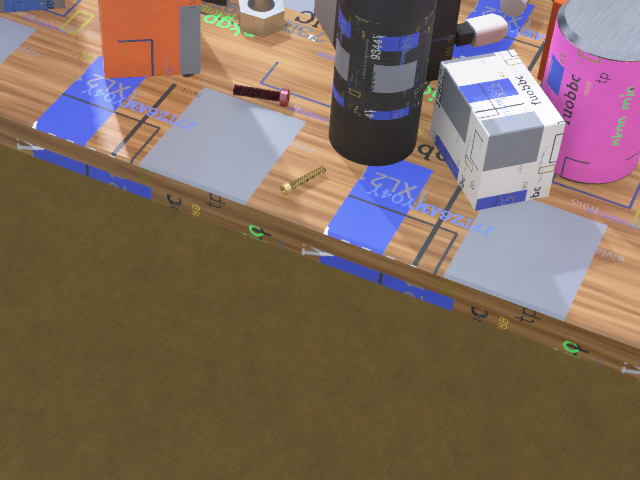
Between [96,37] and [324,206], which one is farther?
[96,37]

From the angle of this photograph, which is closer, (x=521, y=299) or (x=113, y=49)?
(x=521, y=299)

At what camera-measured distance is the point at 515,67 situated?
3.073ft

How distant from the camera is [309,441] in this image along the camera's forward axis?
1.803 m

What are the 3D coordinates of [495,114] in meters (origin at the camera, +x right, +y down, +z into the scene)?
(0.110, -0.079, 0.901)

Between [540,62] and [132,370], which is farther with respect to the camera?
[132,370]

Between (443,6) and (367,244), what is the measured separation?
18.7 cm

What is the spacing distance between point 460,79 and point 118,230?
1190 millimetres

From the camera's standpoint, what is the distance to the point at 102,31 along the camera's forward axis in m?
0.975

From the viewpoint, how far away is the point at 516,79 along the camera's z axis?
0.928m

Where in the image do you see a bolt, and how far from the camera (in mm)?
(301,180), 933 mm

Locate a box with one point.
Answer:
(495, 129)

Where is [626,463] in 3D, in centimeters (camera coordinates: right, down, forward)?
(38.6, 28.1, 181.0)

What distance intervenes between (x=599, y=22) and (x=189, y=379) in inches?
42.12

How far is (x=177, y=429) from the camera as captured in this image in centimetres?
180.3

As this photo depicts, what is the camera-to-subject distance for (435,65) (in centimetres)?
101.5

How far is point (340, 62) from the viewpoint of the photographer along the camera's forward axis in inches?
36.10

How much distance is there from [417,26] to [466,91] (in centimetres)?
5.9

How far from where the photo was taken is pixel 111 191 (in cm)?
210.6
